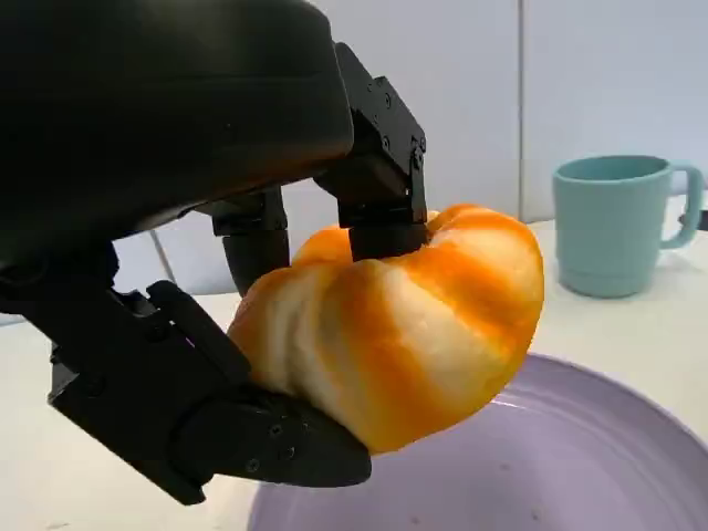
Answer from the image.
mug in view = yes
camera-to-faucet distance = no faucet in this image
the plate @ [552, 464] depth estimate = 217 mm
